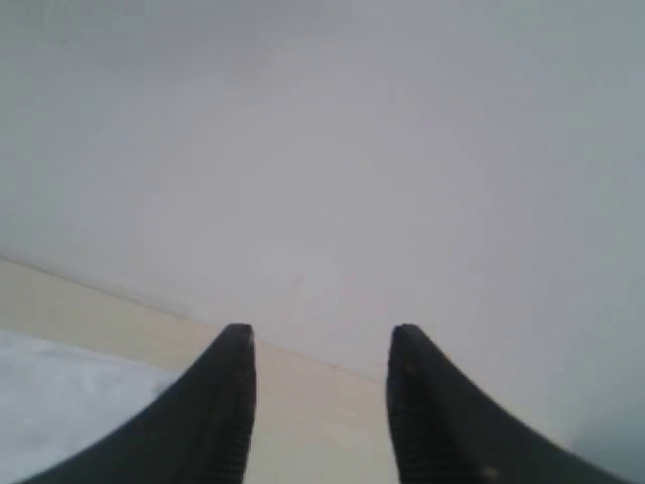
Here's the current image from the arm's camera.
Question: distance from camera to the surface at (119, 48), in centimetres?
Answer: About 22 centimetres from the camera.

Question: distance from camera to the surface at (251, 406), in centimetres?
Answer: About 11 centimetres from the camera.

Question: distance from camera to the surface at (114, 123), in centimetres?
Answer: About 25 centimetres from the camera.

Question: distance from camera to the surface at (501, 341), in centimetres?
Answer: About 36 centimetres from the camera.

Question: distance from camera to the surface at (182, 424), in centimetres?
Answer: About 7 centimetres from the camera.

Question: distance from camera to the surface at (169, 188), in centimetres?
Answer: About 28 centimetres from the camera.

